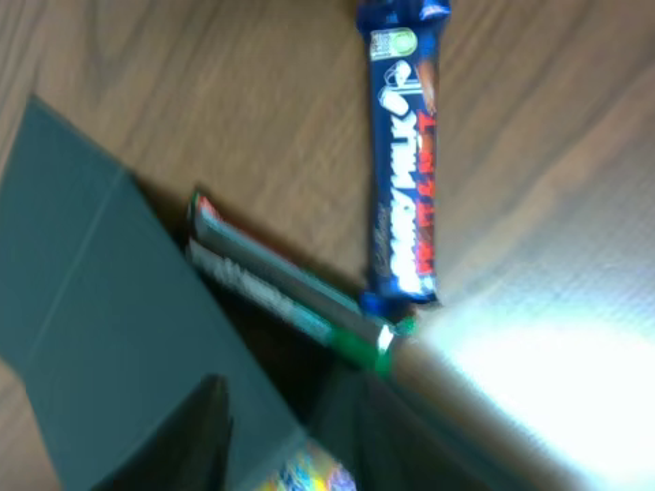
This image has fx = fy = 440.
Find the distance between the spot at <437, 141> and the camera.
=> 21.6 cm
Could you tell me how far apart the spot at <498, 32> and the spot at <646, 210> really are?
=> 10.2 cm
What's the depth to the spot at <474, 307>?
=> 23.4 cm
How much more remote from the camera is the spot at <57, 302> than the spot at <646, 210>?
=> 8.4 cm
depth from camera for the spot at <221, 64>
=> 22.7 cm
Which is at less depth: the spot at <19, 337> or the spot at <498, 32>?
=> the spot at <498, 32>
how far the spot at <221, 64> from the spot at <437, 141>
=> 11.7 cm
